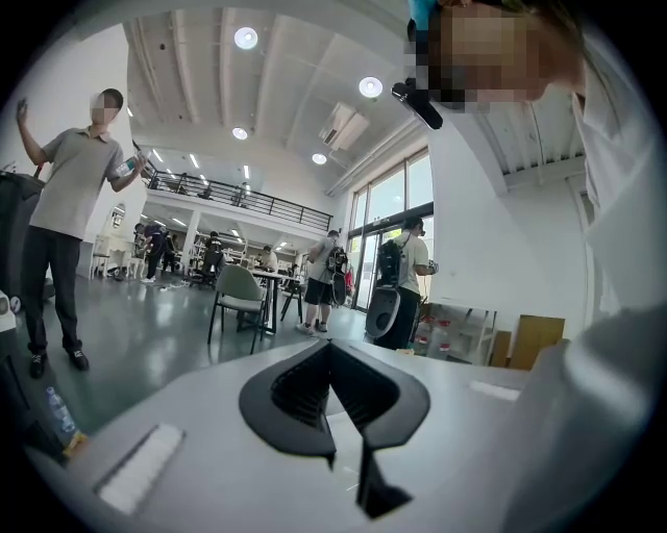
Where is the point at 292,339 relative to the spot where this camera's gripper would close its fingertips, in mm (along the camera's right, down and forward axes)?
(-500, 907, 1748)

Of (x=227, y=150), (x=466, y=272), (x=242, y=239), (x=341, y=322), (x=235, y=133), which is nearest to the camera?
(x=466, y=272)

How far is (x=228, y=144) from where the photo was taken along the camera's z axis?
15.674 feet

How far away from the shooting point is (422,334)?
6.413ft

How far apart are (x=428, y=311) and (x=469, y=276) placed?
2.824ft

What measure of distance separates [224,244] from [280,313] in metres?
5.770

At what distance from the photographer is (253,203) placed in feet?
18.934

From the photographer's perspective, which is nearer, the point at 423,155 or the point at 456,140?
the point at 456,140

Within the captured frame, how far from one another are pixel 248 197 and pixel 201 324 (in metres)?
5.682

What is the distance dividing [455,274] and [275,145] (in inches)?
306.03

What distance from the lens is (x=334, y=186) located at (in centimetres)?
652.7

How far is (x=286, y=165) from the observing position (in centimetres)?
603.6

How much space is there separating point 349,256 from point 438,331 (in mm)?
4399

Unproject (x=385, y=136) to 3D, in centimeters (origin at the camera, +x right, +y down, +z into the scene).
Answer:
(169.4, -402.1, 399.1)

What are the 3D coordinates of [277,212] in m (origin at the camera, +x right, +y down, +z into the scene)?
(-2.134, -2.080, 5.954)

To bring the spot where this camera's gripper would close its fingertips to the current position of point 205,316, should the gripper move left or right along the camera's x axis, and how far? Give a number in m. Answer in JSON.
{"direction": "left", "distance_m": 1.812}

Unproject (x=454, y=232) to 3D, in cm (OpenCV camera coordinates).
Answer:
(214.5, -55.6, 228.8)

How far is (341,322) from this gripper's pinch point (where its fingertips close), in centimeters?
326.8

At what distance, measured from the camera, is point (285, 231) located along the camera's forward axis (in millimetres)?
6171

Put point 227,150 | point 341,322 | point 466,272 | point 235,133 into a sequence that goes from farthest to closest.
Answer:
point 227,150
point 235,133
point 341,322
point 466,272

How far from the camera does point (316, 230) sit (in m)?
6.757

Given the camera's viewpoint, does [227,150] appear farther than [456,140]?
Yes

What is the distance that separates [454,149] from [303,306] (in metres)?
4.938

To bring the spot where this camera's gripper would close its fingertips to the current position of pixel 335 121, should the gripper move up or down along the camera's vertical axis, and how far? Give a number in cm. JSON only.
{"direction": "up", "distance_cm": 423.4}

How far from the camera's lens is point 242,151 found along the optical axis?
16.802ft

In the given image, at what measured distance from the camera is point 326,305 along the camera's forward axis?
2438mm

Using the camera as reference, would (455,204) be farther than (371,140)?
No
